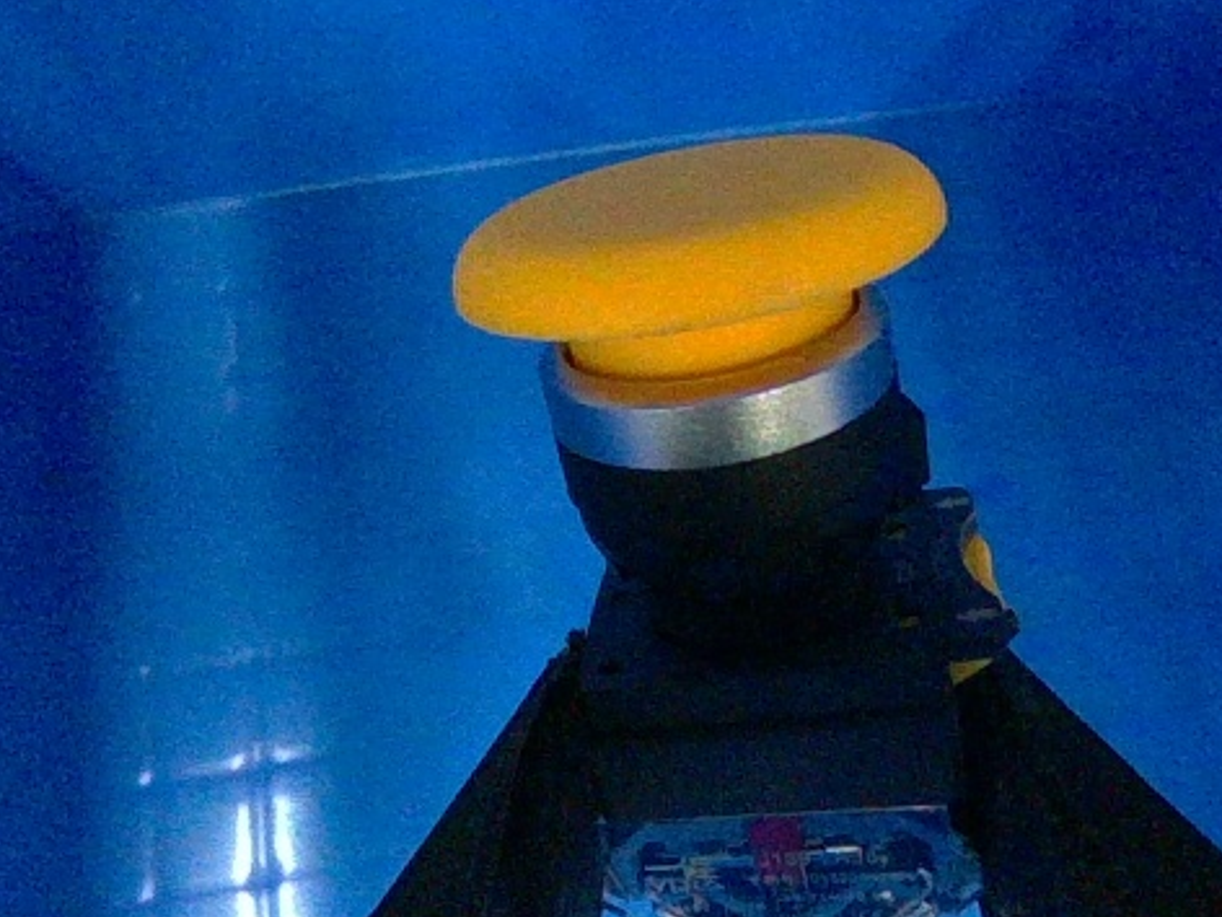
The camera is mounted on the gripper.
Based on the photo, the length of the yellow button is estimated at 3.8 cm.
